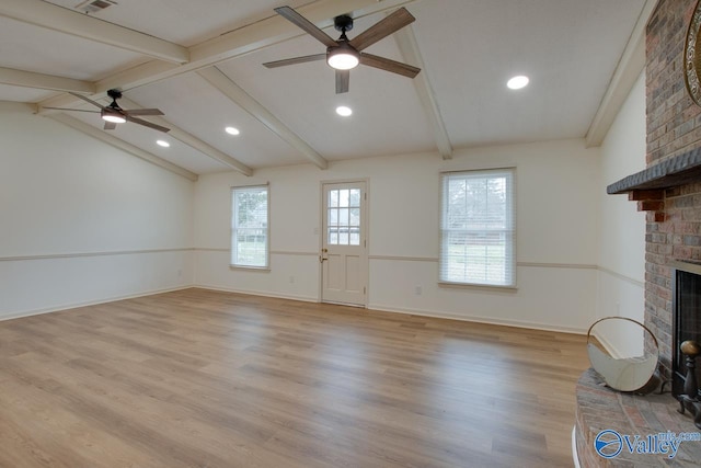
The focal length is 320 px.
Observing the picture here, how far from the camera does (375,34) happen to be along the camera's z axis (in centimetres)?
212

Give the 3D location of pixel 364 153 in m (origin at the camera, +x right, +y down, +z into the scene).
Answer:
(0.22, -1.30, 5.14)

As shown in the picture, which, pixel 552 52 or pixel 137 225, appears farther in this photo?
pixel 137 225

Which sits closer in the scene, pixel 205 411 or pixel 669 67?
pixel 669 67

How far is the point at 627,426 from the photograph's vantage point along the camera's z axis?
4.72 feet

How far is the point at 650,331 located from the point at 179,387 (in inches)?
130

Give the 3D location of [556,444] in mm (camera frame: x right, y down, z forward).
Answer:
(1234, 1257, 1896)

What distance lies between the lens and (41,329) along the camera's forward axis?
4.04m

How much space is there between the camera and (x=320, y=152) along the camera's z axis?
5.31 meters

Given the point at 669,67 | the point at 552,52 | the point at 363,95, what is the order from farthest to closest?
the point at 363,95 → the point at 552,52 → the point at 669,67

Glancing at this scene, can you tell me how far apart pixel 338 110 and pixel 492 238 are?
2.70m

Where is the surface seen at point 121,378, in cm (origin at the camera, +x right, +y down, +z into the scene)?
(-196, 124, 271)

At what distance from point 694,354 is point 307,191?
510 cm

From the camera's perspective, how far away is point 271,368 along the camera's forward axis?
2928 mm

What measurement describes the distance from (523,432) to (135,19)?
14.0 ft

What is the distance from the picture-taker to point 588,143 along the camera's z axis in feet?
12.7

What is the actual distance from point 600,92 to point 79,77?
5.74 meters

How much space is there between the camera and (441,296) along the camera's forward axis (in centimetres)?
471

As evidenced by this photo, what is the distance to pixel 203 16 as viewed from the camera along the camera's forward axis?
2.67m

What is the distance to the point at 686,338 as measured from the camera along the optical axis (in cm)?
168

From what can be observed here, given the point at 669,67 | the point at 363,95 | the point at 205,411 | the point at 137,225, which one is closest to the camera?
the point at 669,67

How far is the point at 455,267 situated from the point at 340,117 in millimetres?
2662

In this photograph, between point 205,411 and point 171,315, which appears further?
point 171,315
